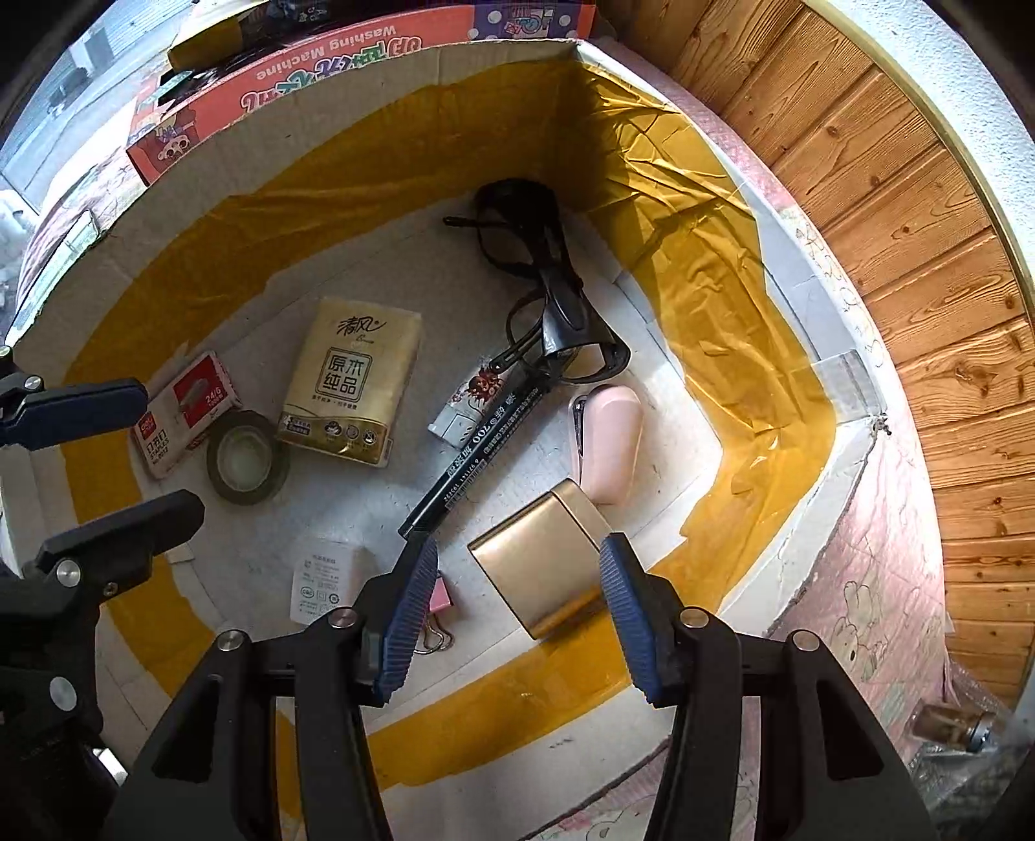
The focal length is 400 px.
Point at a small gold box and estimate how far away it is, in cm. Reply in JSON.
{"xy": [541, 556], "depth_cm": 14.6}
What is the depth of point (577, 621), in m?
0.162
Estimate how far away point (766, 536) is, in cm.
12.3
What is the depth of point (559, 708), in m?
0.110
